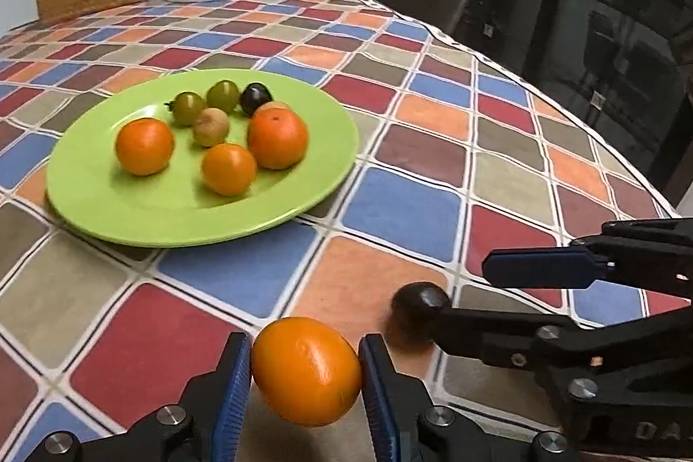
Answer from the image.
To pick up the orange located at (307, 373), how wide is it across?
Close to 3.0 centimeters.
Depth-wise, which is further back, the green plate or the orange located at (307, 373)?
It would be the green plate.
